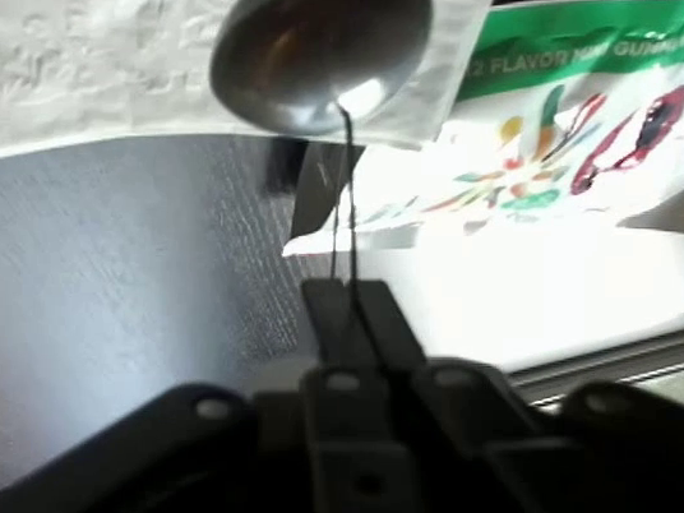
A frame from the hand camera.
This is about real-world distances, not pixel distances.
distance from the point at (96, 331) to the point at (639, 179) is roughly 26.8 centimeters
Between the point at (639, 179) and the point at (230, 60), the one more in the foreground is the point at (230, 60).
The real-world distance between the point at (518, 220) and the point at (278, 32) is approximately 30.9 centimeters.
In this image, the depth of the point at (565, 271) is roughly 54.0 centimeters.
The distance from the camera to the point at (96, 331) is 46.4 centimeters.
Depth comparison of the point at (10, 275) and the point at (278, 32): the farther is the point at (10, 275).
